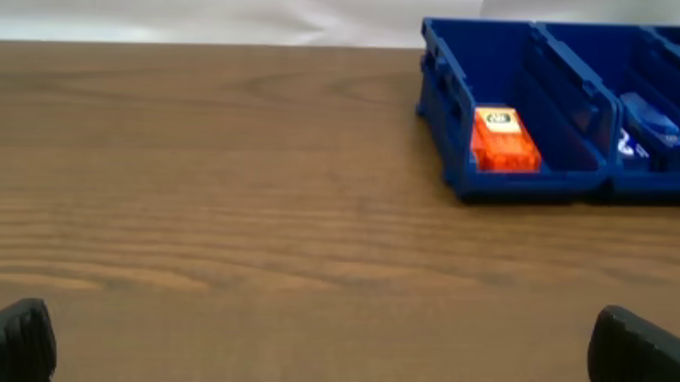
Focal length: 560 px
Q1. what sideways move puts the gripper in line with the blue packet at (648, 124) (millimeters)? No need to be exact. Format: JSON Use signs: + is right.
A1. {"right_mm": 238}

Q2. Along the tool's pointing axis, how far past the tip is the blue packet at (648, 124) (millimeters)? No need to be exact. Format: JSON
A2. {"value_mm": 326}

